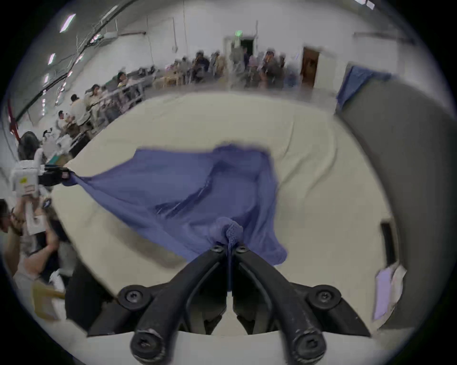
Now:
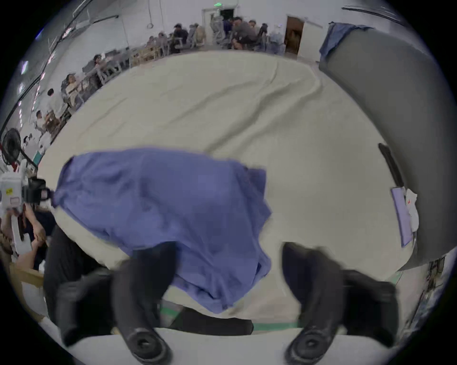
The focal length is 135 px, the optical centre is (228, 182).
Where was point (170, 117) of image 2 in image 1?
hidden
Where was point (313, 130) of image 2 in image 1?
[312, 231]
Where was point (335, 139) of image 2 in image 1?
[331, 237]
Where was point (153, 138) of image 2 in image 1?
hidden
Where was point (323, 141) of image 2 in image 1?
[318, 243]
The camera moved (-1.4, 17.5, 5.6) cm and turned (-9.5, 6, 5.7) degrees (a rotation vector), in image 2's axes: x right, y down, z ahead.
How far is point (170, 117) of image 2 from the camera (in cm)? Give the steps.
In image 1: hidden, so can't triangulate
Estimated depth ≈ 28.0 cm
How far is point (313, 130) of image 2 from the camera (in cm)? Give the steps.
In image 1: (312, 231)
Lens distortion: too large to triangulate
Estimated depth ≈ 26.2 cm
